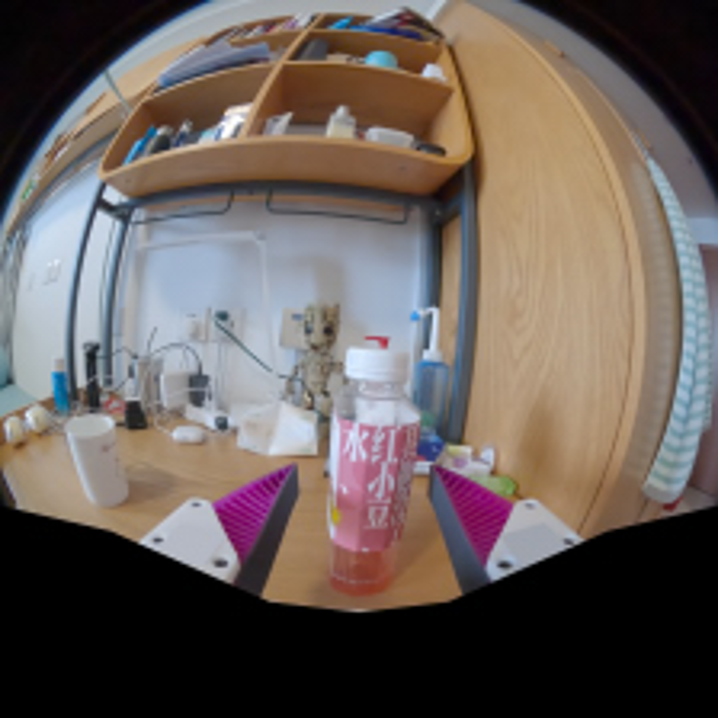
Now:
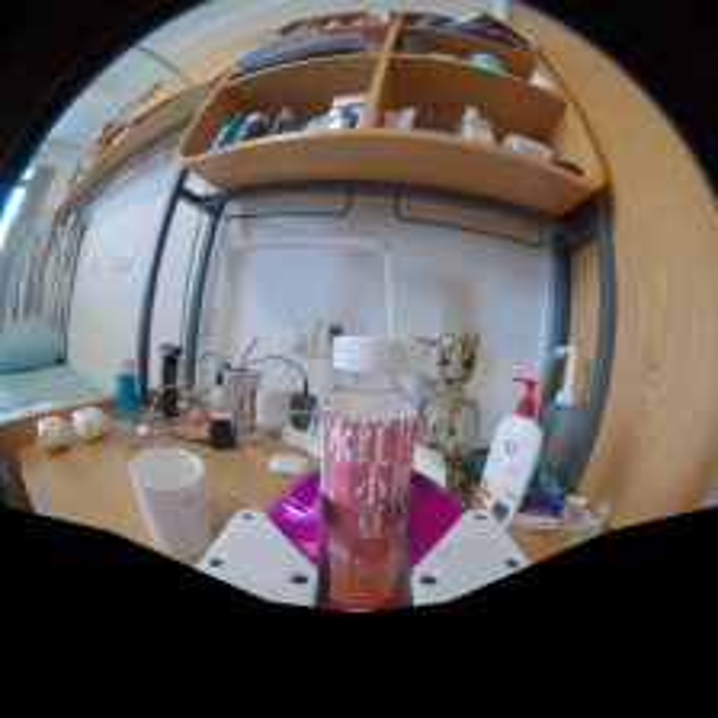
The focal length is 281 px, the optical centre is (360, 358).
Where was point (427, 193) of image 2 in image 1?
[297, 187]
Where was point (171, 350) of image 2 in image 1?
[91, 347]
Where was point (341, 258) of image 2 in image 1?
[226, 250]
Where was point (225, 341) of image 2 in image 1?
[134, 336]
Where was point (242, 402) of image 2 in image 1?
[148, 385]
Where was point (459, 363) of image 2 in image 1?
[321, 330]
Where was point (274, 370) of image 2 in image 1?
[173, 355]
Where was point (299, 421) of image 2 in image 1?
[197, 399]
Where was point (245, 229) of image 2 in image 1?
[149, 232]
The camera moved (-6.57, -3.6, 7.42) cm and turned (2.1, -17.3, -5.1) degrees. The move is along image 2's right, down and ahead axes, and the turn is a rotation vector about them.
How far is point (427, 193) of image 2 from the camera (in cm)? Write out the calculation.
Same point in image 1: (297, 187)
Lens distortion: too large to triangulate
Depth ≈ 42.5 cm
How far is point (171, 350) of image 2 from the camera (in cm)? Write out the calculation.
Same point in image 1: (91, 347)
Lens distortion: too large to triangulate
Depth ≈ 44.5 cm
